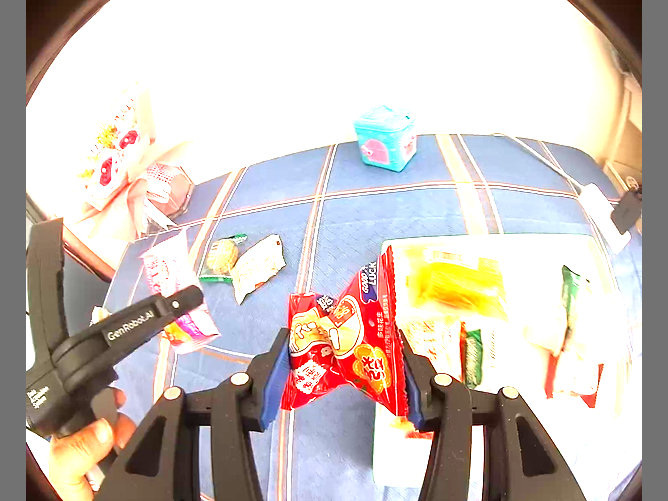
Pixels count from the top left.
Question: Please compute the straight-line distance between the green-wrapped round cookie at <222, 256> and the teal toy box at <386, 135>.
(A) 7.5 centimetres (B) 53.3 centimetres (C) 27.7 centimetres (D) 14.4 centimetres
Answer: C

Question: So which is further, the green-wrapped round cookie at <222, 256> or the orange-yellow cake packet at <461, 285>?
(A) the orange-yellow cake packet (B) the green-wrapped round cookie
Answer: B

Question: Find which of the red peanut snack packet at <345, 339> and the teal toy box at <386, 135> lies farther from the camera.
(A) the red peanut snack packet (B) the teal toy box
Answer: B

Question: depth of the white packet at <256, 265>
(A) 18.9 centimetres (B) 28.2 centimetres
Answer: B

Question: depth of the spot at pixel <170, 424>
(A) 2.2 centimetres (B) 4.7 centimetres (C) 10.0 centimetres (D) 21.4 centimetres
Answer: B

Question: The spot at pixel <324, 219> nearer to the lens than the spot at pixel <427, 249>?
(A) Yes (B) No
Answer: B

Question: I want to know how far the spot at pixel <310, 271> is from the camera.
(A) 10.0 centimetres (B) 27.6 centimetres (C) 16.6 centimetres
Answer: B

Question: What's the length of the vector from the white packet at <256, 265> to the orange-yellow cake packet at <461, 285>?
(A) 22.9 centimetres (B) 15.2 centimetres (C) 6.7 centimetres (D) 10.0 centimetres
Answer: A

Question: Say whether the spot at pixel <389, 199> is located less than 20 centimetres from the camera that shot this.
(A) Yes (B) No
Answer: B

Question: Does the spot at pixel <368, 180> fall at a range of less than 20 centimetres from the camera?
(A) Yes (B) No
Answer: B

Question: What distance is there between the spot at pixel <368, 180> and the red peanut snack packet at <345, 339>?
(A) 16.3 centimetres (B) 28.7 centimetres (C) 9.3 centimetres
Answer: B

